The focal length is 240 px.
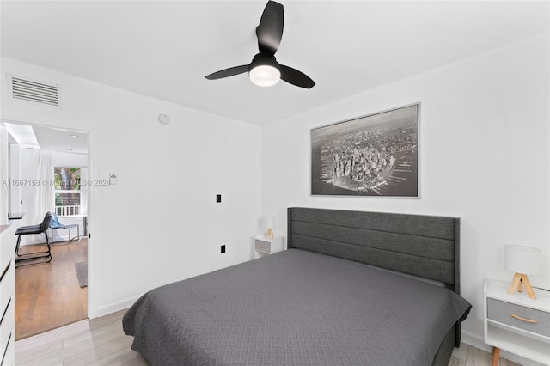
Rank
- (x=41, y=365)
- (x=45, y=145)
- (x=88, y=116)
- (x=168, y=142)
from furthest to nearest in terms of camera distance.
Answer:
1. (x=45, y=145)
2. (x=168, y=142)
3. (x=88, y=116)
4. (x=41, y=365)

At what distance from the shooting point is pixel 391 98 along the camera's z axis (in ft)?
8.43

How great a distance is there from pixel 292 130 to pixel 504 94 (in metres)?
2.34

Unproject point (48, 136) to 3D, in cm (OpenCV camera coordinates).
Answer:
(-430, -89, 454)

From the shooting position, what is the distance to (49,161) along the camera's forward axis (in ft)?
19.4

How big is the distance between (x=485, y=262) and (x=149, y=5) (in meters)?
3.15

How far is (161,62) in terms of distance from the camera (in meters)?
2.16

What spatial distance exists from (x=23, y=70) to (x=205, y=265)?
2.88m

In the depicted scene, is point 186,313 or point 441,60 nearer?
point 186,313

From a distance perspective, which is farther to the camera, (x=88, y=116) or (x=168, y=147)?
(x=168, y=147)

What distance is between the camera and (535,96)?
1804 millimetres

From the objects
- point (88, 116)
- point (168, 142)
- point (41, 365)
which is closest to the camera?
point (41, 365)

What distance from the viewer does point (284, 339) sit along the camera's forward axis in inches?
50.5

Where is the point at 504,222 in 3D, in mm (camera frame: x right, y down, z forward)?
(1843, 314, 1918)

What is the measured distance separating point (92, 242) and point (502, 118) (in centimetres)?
397

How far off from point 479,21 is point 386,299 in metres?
2.06

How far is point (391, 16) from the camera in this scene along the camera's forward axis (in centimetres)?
159

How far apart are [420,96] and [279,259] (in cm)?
225

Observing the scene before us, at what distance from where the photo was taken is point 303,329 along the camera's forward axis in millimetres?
1381

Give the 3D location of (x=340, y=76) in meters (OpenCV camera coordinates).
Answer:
(0.67, -1.07, 2.42)

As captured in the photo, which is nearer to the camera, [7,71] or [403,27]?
[403,27]

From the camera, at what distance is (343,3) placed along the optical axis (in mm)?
1473

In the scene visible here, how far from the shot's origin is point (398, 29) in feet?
5.64
